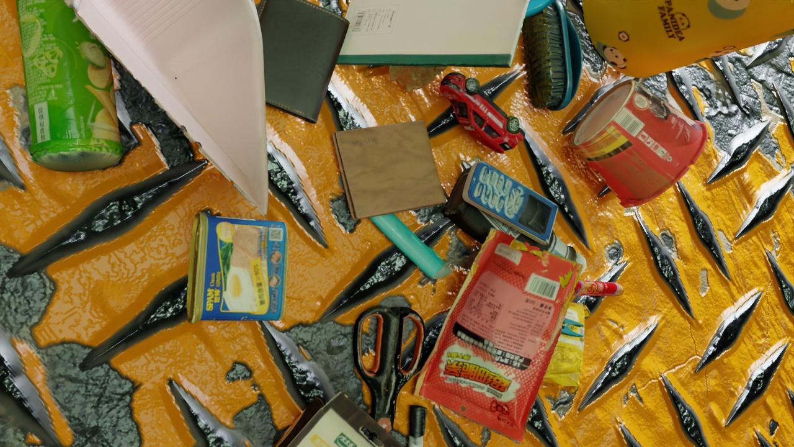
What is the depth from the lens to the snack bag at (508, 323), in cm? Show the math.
Opposite edges: (536, 248), (466, 417)
Real size across the line of sight ≈ 20.0 cm
Size in pixels = √((536 - 466)² + (417 - 248)²) = 183 px
Focal length ≈ 570 px
Depth = focal length × real size / size in pixels = 570 × 20.0 / 183 = 62.3 cm
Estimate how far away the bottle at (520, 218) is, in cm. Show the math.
Opposite edges: (453, 188), (585, 267)
Real size across the line of sight ≈ 18.7 cm
Size in pixels = √((585 - 453)² + (267 - 188)²) = 154 px
Depth = focal length × real size / size in pixels = 570 × 18.7 / 154 = 69.2 cm
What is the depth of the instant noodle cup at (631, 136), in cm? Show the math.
Opposite edges: (703, 122), (622, 205)
Real size across the line of sight ≈ 14.7 cm
Size in pixels = √((703 - 622)² + (205 - 122)²) = 116 px
Depth = focal length × real size / size in pixels = 570 × 14.7 / 116 = 72.2 cm
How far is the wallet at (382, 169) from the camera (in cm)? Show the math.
Opposite edges: (341, 177), (434, 158)
Real size across the line of sight ≈ 10.5 cm
Size in pixels = √((434 - 341)² + (177 - 158)²) = 95 px
Depth = focal length × real size / size in pixels = 570 × 10.5 / 95 = 63.0 cm
